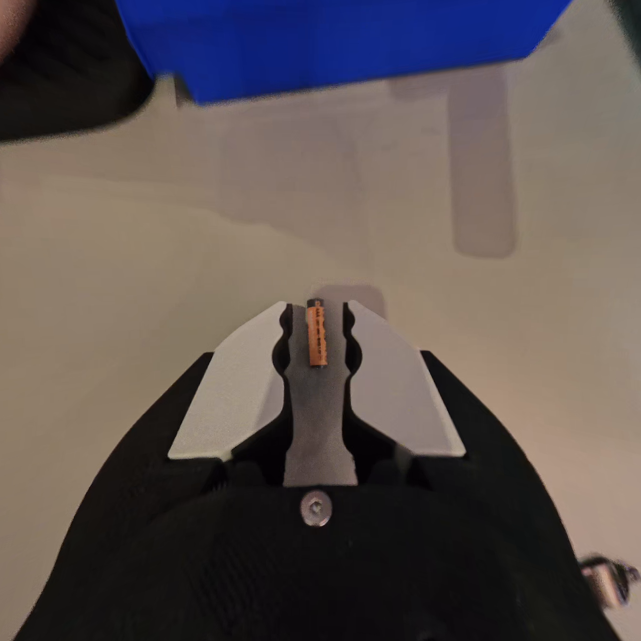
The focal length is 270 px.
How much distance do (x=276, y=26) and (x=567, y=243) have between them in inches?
9.25

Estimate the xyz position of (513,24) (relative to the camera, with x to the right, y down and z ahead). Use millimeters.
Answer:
(134, -205, 186)

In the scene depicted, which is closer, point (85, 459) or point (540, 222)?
point (85, 459)

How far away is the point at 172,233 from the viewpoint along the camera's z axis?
183 millimetres

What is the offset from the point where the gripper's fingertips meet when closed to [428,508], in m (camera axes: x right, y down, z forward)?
(0.021, 0.041, -0.095)

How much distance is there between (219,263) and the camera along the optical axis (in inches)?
7.07

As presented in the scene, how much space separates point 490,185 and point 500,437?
0.197 metres

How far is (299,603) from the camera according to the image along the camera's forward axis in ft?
0.130

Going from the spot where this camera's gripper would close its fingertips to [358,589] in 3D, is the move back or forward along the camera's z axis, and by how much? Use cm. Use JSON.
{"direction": "back", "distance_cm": 10.4}

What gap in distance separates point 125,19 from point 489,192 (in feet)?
0.791

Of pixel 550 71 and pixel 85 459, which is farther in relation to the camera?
pixel 550 71

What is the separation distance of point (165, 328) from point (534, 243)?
25.4 cm

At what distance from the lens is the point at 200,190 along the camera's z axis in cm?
18.9

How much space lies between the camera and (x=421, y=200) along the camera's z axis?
0.191 metres

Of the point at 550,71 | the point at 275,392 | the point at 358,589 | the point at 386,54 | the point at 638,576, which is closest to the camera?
the point at 358,589

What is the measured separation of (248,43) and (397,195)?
0.132 m

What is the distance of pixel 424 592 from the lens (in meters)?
0.041

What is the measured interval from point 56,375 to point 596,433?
0.330 metres

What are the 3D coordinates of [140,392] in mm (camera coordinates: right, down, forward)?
(-109, 44, 163)

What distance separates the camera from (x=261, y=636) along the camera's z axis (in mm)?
37

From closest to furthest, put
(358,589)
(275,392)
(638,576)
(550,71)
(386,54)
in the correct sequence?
(358,589) → (275,392) → (638,576) → (386,54) → (550,71)

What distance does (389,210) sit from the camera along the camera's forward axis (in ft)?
0.622

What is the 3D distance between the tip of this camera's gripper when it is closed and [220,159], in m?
0.140

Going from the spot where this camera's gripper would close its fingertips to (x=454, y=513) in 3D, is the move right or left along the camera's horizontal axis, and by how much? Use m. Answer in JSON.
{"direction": "right", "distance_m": 0.026}

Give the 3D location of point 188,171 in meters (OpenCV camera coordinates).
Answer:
(-0.094, -0.106, 0.192)

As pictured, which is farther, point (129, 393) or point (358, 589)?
point (129, 393)

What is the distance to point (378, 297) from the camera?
178 mm
